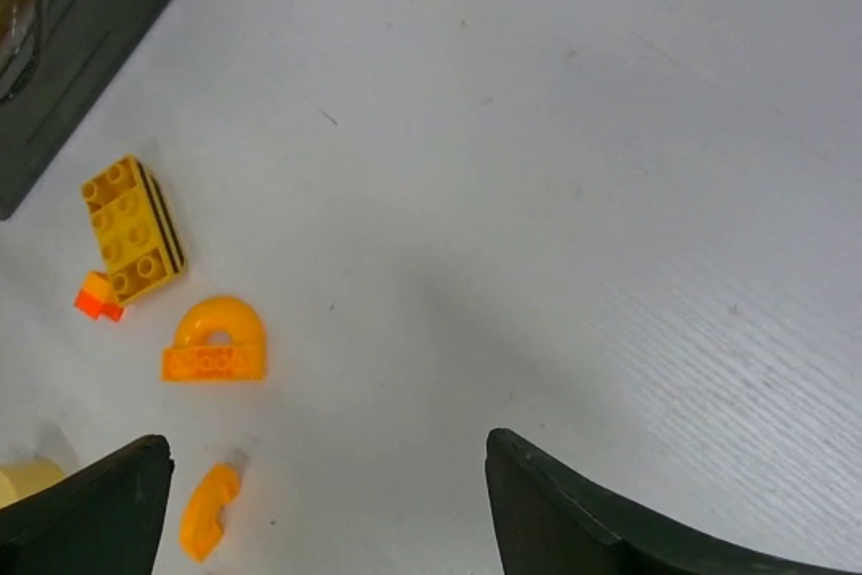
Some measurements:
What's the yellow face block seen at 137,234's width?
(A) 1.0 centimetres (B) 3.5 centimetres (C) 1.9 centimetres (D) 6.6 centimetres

(B) 3.5 centimetres

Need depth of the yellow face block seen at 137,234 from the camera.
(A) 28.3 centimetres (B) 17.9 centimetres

(A) 28.3 centimetres

